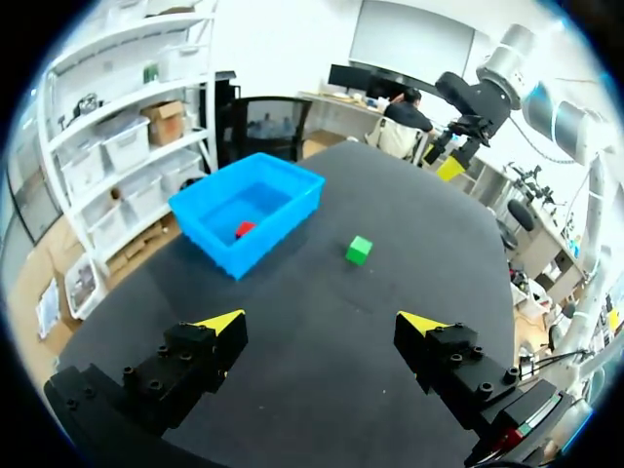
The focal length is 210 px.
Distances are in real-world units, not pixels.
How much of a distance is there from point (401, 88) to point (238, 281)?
2.99 metres

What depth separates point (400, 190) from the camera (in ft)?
1.80

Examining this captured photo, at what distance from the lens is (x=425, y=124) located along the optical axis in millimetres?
1653

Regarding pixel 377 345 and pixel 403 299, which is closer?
pixel 377 345

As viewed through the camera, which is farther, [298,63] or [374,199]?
[298,63]

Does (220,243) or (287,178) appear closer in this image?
(220,243)

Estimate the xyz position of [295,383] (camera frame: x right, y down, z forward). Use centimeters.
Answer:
(-2.8, 16.3, 18.9)

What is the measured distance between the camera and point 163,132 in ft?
2.73

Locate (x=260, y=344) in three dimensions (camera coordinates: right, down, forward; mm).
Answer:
(-71, 126, 215)

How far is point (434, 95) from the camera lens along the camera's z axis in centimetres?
217.5

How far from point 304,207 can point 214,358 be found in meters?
0.30

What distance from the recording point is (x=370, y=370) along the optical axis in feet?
0.69

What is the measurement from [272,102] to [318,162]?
2.033ft

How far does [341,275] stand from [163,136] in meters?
1.31

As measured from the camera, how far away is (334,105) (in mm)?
2832

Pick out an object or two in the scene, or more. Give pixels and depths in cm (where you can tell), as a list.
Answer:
- blue plastic box (283, 226): 31.7 cm
- red cube (244, 229)

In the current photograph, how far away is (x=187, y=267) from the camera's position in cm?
26.5

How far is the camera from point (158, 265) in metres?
0.25
